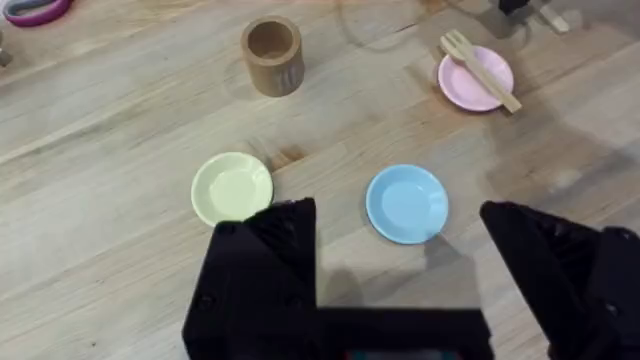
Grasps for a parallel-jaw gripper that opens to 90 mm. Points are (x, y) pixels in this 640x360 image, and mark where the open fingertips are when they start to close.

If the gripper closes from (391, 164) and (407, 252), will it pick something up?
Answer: Yes

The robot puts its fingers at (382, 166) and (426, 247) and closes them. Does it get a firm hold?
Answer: Yes

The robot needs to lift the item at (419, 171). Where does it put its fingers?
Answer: [[370, 175], [438, 238]]

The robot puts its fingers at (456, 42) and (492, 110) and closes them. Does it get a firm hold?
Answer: No

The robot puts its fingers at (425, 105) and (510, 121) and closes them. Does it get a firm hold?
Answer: No

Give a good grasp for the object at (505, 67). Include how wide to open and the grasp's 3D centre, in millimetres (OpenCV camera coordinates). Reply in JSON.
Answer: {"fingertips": [[431, 74], [514, 77]], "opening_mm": 90, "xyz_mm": [170, -117, 398]}

